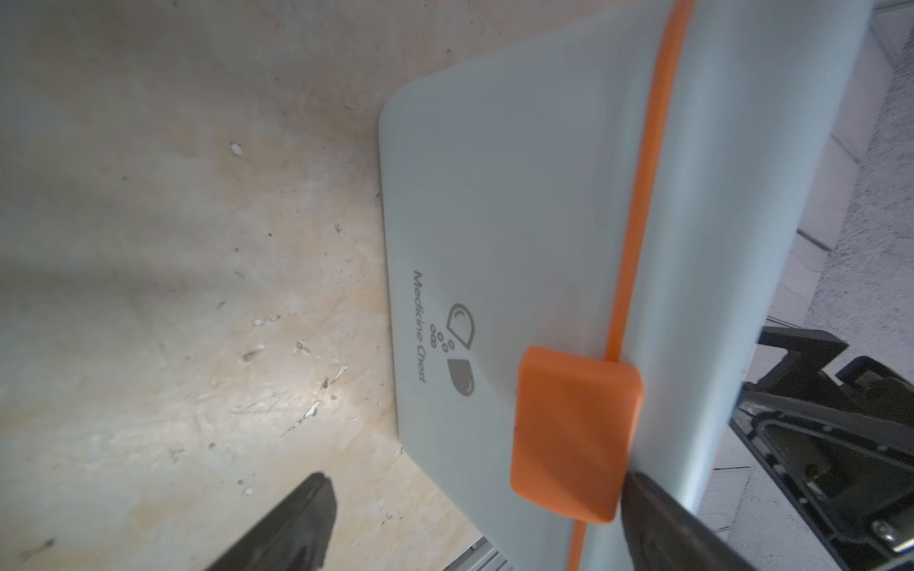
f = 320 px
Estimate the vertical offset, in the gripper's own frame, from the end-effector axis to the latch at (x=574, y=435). Up 1.9 centimetres.
